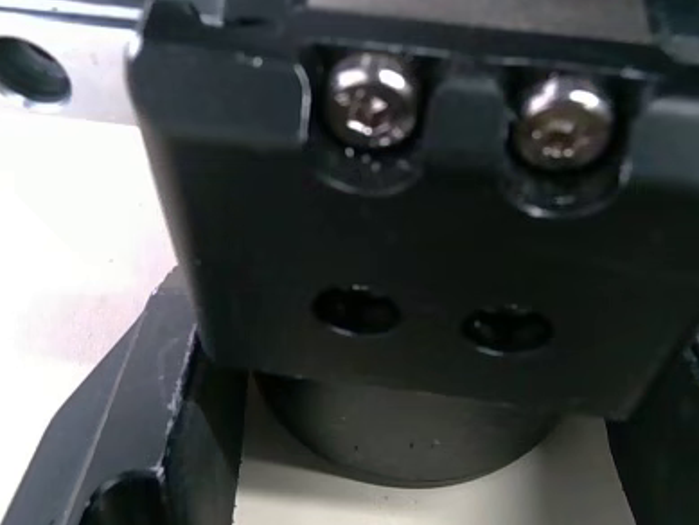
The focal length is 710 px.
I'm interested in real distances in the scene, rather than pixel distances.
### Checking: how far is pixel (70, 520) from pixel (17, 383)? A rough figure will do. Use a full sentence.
In the real scene, pixel (70, 520) and pixel (17, 383) are separated by 2in, point to point.

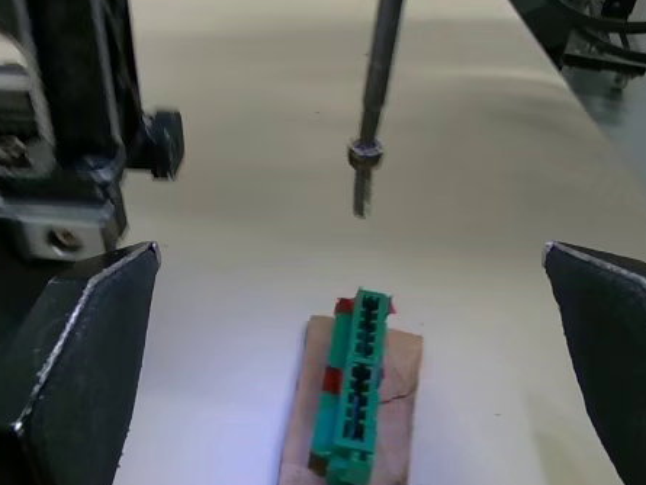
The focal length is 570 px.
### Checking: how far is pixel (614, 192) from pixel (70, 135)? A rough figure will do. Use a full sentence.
In the real scene, pixel (614, 192) and pixel (70, 135) are separated by 8in, point to point.

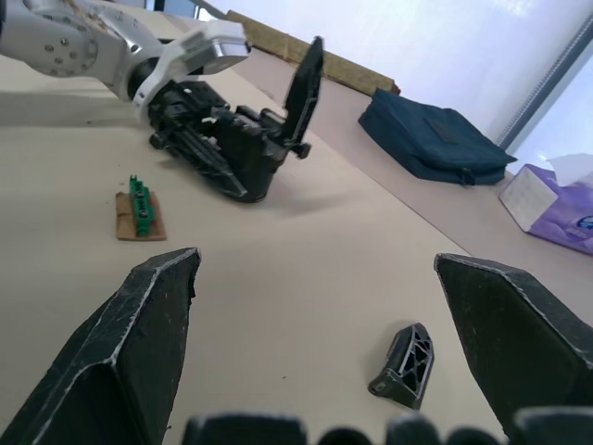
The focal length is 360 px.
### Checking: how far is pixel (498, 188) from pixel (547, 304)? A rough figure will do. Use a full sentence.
In the real scene, pixel (498, 188) and pixel (547, 304) are separated by 24in, point to point.

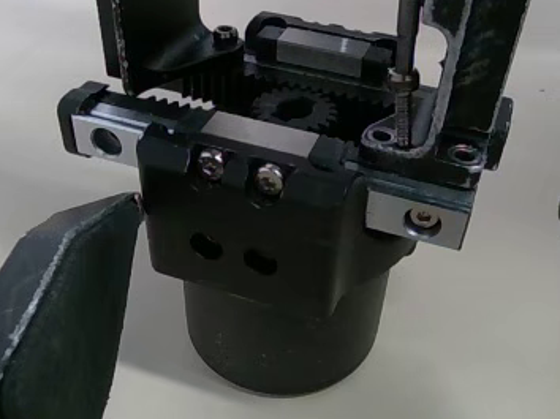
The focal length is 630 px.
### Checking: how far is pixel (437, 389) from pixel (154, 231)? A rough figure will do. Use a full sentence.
In the real scene, pixel (437, 389) and pixel (154, 231) are separated by 3in, point to point.

